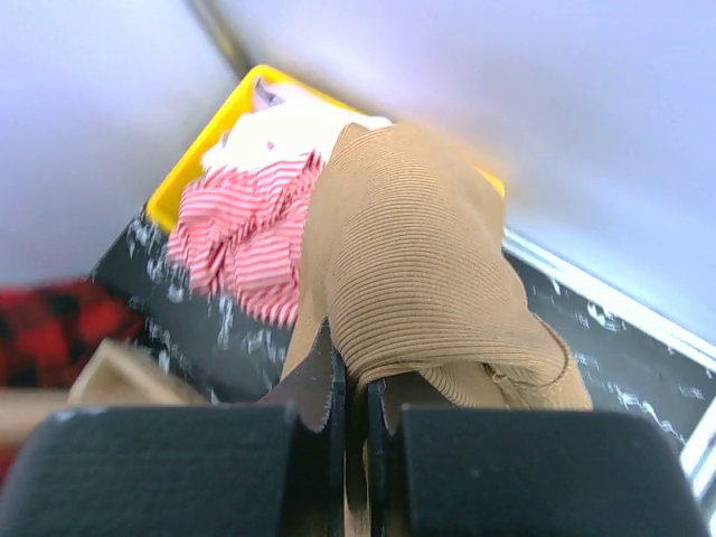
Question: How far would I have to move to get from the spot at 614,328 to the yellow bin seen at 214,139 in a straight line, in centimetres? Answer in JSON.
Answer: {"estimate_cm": 52.3}

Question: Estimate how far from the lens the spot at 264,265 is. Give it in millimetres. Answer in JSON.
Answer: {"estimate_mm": 469}

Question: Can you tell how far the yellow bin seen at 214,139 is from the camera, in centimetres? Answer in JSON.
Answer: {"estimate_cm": 56.1}

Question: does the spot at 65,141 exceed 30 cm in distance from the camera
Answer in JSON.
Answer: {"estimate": true}

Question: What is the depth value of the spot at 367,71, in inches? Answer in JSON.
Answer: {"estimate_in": 17.6}

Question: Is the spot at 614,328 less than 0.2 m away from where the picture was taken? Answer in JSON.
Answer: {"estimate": false}

